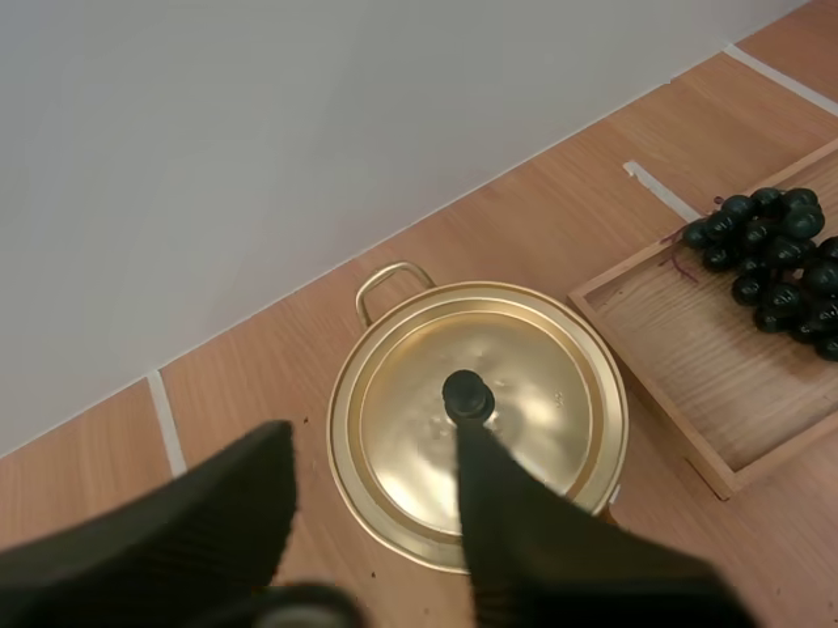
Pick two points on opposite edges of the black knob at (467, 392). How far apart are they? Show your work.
Real size ≈ 2.5 cm
Endpoints: (467, 370), (469, 417)
Size in the image = √((469 − 467)² + (417 − 370)²) = 47 px
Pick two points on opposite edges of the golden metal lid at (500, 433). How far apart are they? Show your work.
Real size ≈ 17.0 cm
Endpoints: (333, 391), (620, 463)
Size in the image = √((620 − 333)² + (463 − 391)²) = 296 px
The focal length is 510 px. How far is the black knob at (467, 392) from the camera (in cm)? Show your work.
Distance from the camera = focal length × real size ÷ size in the image = 510 × 2.5 ÷ 47 = 27.1 cm
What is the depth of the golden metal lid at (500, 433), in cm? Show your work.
Distance from the camera = focal length × real size ÷ size in the image = 510 × 17.0 ÷ 296 = 29.3 cm
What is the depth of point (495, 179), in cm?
47.1
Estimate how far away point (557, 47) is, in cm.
39.3
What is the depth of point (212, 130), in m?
0.31
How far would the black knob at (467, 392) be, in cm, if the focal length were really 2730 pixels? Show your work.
Distance from the camera = focal length × real size ÷ size in the image = 2730 × 2.5 ÷ 47 = 145.2 cm
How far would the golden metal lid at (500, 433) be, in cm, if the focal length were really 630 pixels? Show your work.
Distance from the camera = focal length × real size ÷ size in the image = 630 × 17.0 ÷ 296 = 36.2 cm
